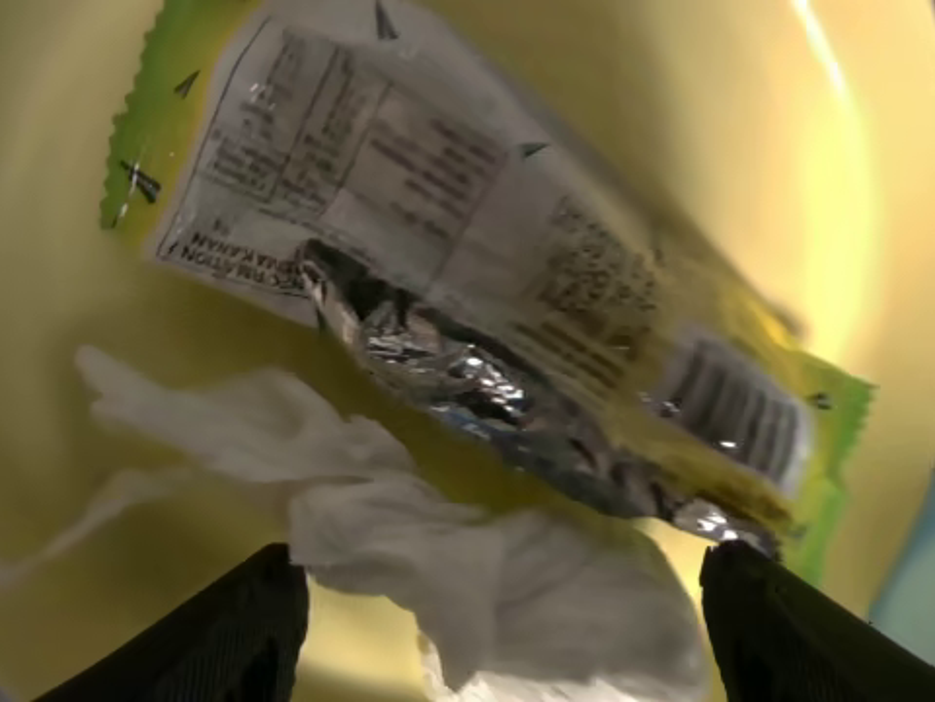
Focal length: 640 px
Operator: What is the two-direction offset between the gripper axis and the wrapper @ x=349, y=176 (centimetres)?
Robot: left 1.9 and up 5.6
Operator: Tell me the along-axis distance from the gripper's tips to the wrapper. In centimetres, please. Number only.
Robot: 1.4
